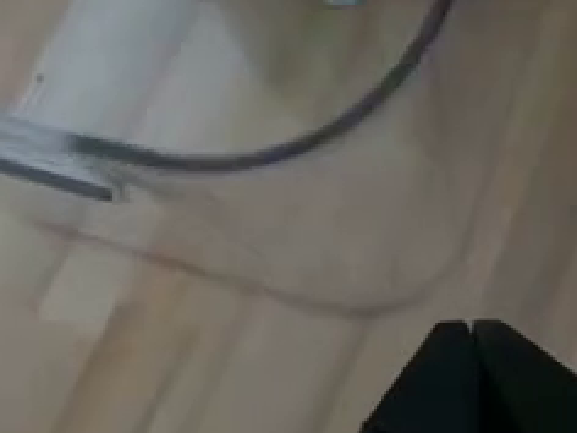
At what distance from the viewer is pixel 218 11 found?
0.254m

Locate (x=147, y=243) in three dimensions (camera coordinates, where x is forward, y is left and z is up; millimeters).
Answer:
(229, 39, -8)

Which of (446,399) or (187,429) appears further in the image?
(187,429)

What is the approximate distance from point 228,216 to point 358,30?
0.068 meters

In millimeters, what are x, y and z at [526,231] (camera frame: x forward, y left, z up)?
(197, -61, -4)

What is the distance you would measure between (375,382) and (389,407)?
119mm

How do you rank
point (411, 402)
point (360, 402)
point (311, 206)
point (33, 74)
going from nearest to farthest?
point (411, 402), point (360, 402), point (311, 206), point (33, 74)

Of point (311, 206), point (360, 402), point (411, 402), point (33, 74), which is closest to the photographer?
point (411, 402)

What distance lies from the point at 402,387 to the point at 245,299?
133 mm

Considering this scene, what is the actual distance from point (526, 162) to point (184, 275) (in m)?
0.097

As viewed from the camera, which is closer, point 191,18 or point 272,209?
point 272,209

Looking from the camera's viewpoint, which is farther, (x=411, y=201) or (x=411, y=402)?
(x=411, y=201)

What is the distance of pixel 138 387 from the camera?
0.213m

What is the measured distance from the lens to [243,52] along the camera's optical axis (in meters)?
0.245

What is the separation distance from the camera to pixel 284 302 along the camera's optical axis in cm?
21.0

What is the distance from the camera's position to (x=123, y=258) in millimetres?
230

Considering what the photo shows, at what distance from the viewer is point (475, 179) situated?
0.677 ft

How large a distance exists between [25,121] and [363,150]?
11.1 centimetres

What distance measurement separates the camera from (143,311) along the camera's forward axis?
0.221 m

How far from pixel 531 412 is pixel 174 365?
0.149 m

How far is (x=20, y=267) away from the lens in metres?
0.239

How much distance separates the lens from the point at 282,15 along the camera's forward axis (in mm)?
247

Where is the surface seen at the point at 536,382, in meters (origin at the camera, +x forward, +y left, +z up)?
(0.082, -0.027, -0.018)
